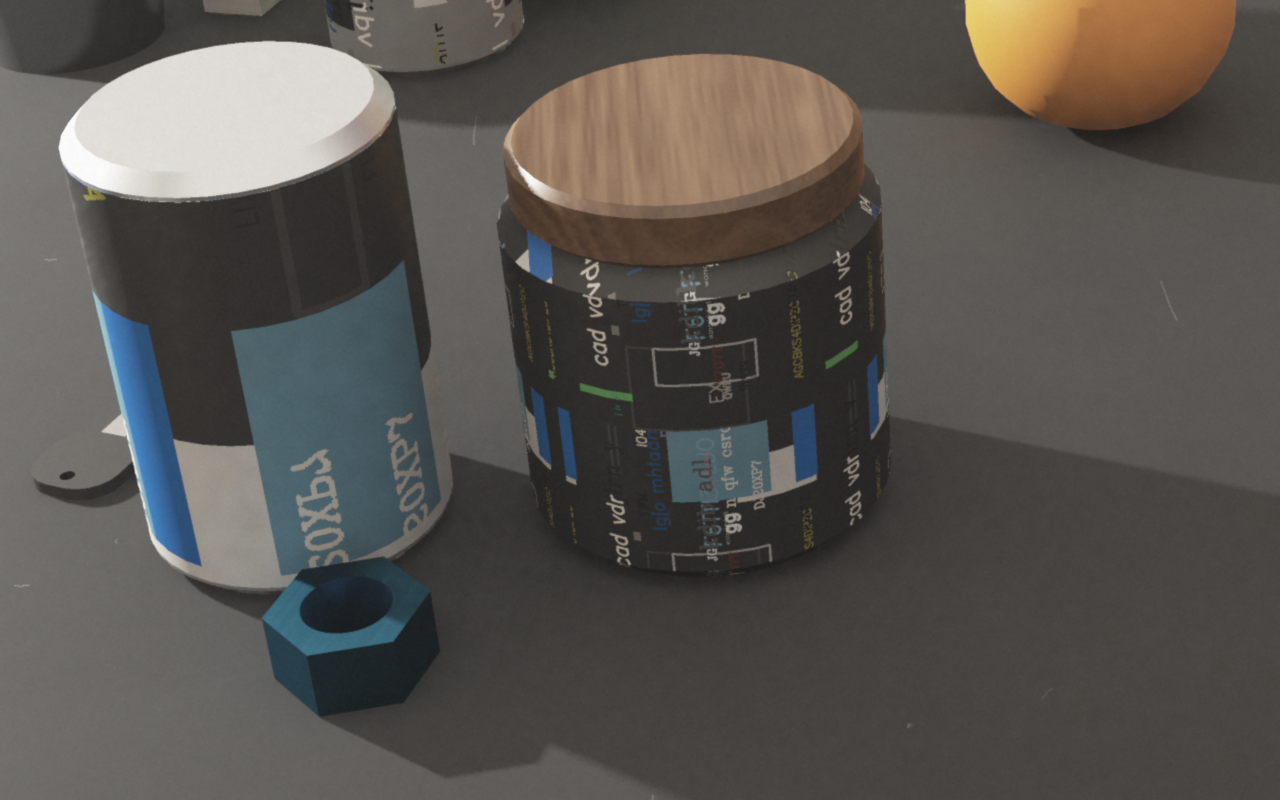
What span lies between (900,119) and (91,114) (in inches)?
11.58

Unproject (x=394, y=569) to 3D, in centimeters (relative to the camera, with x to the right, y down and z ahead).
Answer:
(-5.5, 3.8, 53.8)

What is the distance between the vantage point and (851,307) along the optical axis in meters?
0.529

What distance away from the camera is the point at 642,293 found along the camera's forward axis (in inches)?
20.13

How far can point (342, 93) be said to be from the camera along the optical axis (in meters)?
0.532

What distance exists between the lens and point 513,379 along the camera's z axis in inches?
25.04

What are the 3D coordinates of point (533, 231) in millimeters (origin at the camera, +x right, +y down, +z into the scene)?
(-23, -36, 525)

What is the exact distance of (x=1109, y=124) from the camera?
71.0 centimetres

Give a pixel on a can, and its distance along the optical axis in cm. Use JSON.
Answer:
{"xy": [262, 309], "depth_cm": 51.9}

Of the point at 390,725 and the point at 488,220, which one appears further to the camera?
the point at 488,220

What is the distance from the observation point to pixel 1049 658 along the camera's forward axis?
20.44 inches

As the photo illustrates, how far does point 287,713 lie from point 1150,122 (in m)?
0.344

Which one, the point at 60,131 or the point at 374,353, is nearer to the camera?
the point at 374,353

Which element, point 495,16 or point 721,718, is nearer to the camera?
point 721,718

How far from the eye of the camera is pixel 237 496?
0.544 m

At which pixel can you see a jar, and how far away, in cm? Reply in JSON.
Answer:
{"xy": [697, 312], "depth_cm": 51.1}

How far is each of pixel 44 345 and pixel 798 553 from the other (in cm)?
24.1

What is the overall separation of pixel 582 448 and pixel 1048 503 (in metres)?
0.113

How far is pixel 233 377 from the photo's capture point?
527 mm
